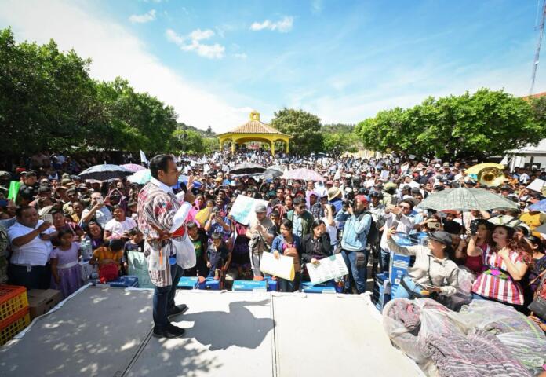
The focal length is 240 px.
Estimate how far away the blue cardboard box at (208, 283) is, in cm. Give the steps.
Edges: (198, 283), (220, 284)
Actual size ≈ 33.4 cm
Size in the image = sqrt((220 - 198)^2 + (284 - 283)^2) = 22 px
Distance = focal length * actual size / size in the image = 240 * 33.4 / 22 = 364.4 cm
